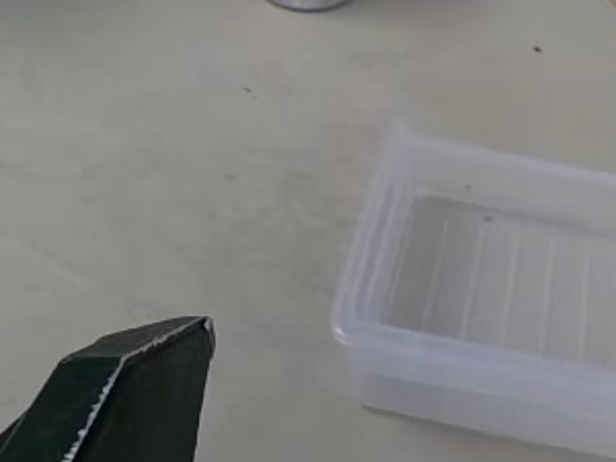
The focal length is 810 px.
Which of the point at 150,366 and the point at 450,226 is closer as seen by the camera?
the point at 150,366

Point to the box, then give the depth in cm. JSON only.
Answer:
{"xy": [530, 286], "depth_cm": 27.1}

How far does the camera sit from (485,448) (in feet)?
0.756

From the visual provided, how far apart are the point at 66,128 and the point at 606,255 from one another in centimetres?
20.7

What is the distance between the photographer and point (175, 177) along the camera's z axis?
30.7 centimetres

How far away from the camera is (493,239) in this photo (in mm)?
285

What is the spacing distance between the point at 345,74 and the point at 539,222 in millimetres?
107

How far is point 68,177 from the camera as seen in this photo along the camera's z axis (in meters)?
0.307

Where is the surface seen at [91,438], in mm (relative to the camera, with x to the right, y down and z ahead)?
(-18, 17, 69)

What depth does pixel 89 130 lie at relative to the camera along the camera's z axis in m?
0.324

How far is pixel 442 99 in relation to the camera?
0.336 meters

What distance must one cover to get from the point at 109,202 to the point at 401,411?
132 millimetres

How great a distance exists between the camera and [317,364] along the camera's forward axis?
25.2cm

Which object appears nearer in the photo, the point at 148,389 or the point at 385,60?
the point at 148,389

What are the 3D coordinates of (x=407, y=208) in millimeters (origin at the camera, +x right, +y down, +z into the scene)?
(37, -8, 294)

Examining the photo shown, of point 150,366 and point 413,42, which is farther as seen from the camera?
point 413,42

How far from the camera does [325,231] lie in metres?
0.289

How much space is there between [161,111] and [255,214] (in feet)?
0.219
